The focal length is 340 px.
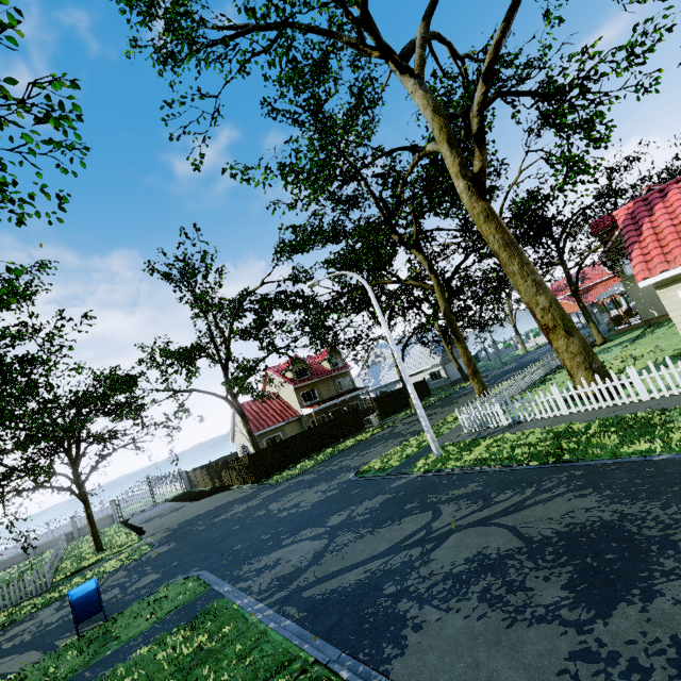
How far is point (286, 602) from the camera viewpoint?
7.17 metres

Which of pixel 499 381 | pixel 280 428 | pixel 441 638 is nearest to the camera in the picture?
pixel 441 638

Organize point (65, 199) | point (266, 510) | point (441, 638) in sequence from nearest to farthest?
point (441, 638) < point (65, 199) < point (266, 510)

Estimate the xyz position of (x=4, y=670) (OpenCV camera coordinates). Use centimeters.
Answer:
(-920, 905, 933)

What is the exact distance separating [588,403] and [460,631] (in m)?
9.81

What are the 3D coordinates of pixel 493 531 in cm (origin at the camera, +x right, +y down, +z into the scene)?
(304, 380, 678)

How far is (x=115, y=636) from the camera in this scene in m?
8.63

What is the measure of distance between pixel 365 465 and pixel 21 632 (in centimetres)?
1409

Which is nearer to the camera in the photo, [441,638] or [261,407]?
[441,638]

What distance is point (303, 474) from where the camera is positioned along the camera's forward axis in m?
21.6

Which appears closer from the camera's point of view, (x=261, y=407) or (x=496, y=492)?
(x=496, y=492)

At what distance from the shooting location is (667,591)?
13.3 ft

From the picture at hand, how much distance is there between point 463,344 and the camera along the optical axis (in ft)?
73.5

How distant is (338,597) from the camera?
21.7 feet

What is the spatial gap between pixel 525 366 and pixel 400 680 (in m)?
33.5

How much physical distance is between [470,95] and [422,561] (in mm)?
27274

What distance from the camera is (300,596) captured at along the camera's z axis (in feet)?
23.6

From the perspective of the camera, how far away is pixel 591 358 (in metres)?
12.6

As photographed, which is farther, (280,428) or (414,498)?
(280,428)

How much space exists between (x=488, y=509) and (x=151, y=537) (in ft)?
68.6

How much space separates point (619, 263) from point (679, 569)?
3056 cm

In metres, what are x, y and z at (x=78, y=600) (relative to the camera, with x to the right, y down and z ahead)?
(-7.26, 7.20, 9.42)

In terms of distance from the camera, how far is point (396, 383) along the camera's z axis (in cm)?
4862
